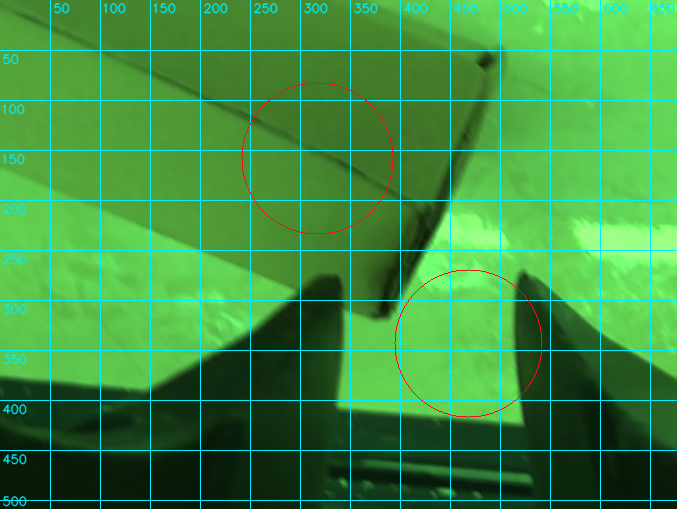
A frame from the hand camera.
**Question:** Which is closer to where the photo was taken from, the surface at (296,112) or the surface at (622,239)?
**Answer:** the surface at (296,112)

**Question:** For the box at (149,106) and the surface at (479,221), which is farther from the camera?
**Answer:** the surface at (479,221)

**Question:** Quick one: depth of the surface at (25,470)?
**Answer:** 0.045 m

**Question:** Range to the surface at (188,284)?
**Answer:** 0.383 m

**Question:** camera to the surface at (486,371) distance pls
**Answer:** 0.361 m

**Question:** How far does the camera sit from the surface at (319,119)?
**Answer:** 0.156 m

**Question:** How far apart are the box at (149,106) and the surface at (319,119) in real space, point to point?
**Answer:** 0.038 m

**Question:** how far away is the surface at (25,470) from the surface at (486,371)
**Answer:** 0.333 m

